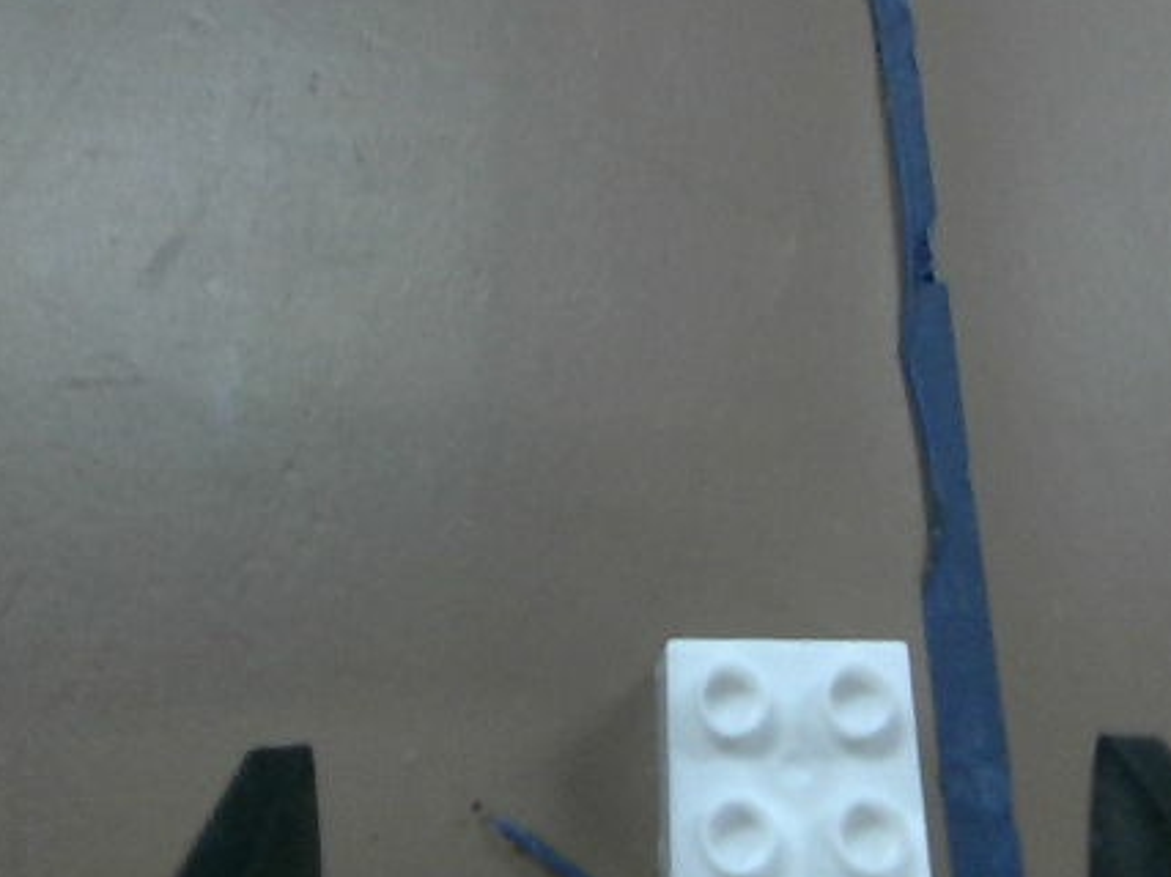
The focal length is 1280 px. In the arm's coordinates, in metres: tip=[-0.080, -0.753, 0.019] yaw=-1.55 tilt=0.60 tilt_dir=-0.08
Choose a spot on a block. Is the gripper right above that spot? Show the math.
Block: at (796, 809)
Spot straight below the gripper: (697, 774)
Offset right in the image ≈ 0.013 m
Offset up in the image ≈ -0.004 m
Image right, in the arm's axes = (cos(yaw), sin(yaw)) = (cos(-1.55), sin(-1.55)) = (0.021, -1.000)
Image up, in the arm's axes = (-sin(yaw), cos(yaw)) = (1.000, 0.021)
Move = offset right × image right + offset up × image up = 0.013 × (0.021, -1.000) + (-0.004) × (1.000, 0.021) = (-0.004, -0.013) m
New position = tip + move = (-0.080, -0.753) + (-0.004, -0.013) = (-0.084, -0.766) m
Distance to move = √((-0.004)² + (-0.013)²) = 0.014 m
Lined up (within 0.02 m)? 0.014 < 0.02, so yes
